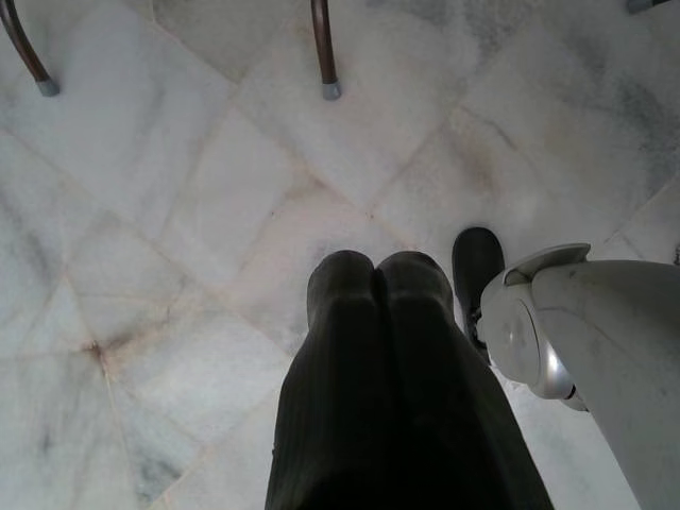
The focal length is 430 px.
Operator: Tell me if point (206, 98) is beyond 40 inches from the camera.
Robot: nope
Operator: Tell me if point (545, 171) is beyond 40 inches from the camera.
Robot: nope
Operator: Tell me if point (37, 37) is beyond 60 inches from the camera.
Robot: nope
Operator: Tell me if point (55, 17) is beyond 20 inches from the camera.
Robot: yep
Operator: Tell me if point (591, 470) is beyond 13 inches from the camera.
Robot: yep
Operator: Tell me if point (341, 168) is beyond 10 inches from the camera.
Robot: yep
